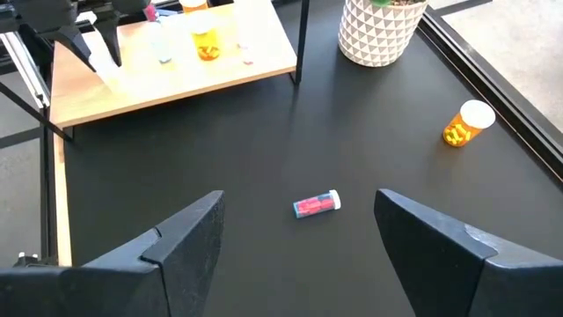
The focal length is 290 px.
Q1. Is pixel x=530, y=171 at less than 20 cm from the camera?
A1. No.

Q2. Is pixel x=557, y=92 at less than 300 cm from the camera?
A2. Yes.

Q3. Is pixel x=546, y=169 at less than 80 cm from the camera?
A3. Yes.

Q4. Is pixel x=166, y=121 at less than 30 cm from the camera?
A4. No.

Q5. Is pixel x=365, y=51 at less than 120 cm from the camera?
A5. Yes.

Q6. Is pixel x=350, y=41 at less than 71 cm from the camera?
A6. Yes.

